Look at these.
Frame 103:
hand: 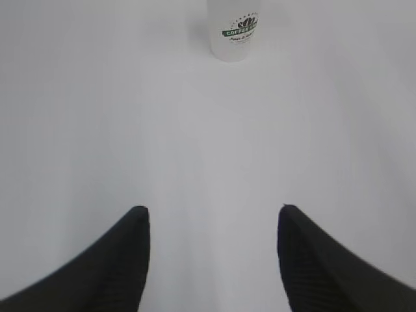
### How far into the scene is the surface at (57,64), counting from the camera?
47.7 cm

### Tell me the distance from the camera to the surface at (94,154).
39.8 cm

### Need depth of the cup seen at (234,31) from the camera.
42.8 cm

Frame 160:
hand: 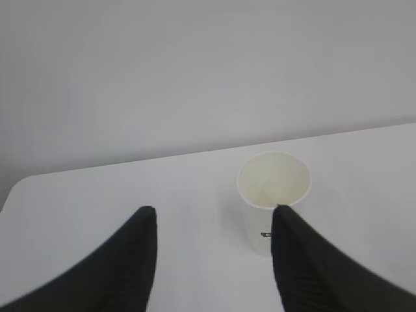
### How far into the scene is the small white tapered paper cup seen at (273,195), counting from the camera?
42.8 cm

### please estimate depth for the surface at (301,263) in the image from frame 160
8.8 cm

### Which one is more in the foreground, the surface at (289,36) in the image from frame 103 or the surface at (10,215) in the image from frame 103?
the surface at (10,215) in the image from frame 103

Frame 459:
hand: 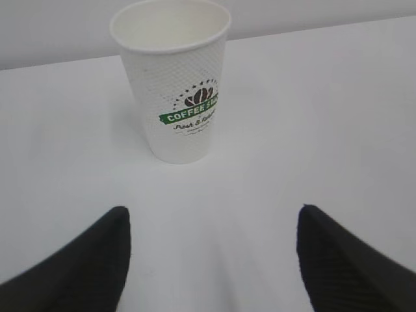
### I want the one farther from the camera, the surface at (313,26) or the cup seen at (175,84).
the surface at (313,26)

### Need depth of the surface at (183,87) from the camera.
22.3 cm

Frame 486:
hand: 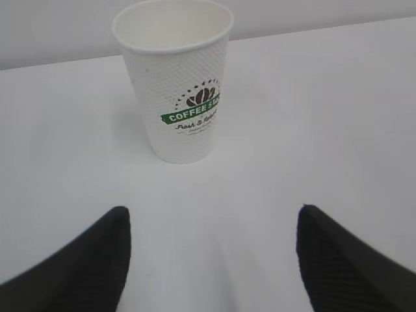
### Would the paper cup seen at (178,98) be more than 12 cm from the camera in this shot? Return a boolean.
true

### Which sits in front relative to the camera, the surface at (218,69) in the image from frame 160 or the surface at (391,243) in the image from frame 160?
the surface at (391,243) in the image from frame 160

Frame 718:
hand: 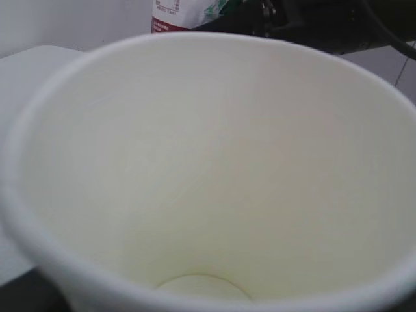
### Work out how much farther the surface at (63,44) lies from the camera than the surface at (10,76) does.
20.6 cm

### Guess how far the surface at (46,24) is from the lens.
61.3 cm

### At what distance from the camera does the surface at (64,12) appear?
63.7 cm

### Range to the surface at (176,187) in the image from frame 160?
52.4 cm

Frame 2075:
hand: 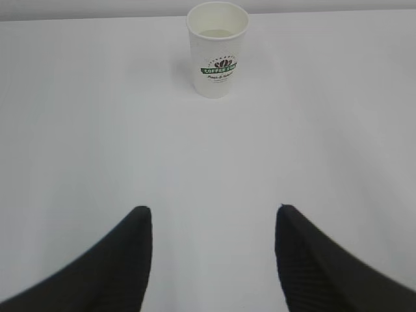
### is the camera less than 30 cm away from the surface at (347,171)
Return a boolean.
false

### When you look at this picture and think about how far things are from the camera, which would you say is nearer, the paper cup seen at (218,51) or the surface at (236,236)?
the surface at (236,236)

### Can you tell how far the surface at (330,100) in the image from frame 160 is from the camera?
56.8 cm

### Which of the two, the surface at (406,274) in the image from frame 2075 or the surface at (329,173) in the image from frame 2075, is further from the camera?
the surface at (329,173) in the image from frame 2075

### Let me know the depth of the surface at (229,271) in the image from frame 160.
40.7 cm

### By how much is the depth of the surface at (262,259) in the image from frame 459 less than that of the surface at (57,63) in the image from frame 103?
25.5 cm

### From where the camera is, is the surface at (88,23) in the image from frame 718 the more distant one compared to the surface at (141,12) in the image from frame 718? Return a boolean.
false

